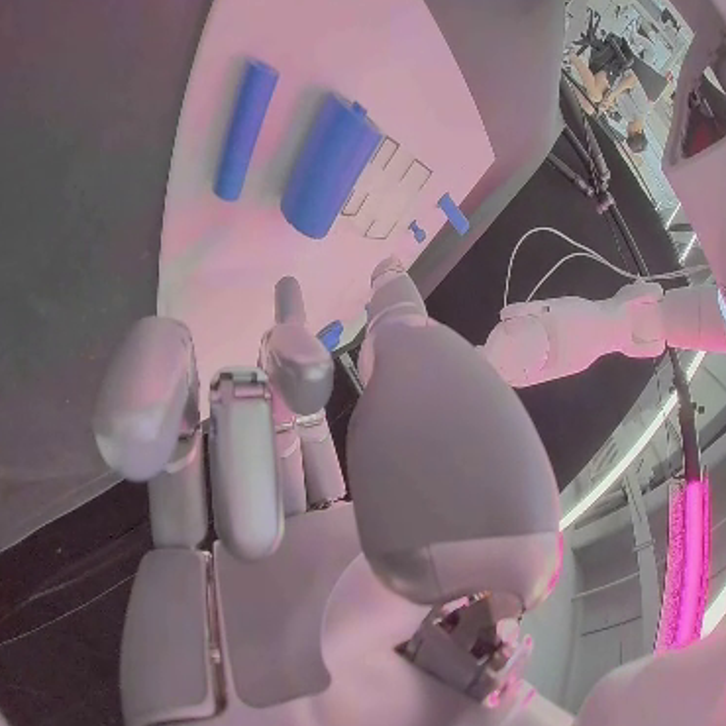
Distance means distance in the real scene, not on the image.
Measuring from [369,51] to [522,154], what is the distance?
1.490ft

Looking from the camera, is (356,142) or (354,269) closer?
(356,142)

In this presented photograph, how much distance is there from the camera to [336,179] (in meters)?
0.123

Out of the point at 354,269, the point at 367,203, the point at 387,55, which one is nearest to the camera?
the point at 387,55

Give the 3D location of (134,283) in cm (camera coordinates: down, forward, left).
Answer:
(-3.4, 11.0, 12.5)

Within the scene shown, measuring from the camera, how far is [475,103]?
18.7 centimetres

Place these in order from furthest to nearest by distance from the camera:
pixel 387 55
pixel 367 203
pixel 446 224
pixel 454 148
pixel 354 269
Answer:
1. pixel 446 224
2. pixel 354 269
3. pixel 454 148
4. pixel 367 203
5. pixel 387 55

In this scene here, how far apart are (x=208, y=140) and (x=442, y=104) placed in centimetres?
17.4

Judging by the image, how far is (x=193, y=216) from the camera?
0.109 m

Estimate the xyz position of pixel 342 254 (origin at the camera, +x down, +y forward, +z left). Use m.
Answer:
(-0.083, 0.245, 0.019)

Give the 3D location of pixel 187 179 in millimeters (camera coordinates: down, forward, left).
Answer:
(-66, 92, 79)

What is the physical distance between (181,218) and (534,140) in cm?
57.0

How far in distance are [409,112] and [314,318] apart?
21.5 centimetres

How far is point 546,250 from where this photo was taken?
0.640 metres

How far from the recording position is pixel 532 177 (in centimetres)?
61.0

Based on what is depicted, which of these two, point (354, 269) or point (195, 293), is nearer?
point (195, 293)

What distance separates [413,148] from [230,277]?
163 millimetres

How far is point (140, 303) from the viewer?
122mm

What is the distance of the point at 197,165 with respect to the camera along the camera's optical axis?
0.299 feet

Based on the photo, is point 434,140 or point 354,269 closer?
point 434,140

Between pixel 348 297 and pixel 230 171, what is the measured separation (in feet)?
0.818

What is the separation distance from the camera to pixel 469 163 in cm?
27.5

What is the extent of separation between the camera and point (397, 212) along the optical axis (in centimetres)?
21.0
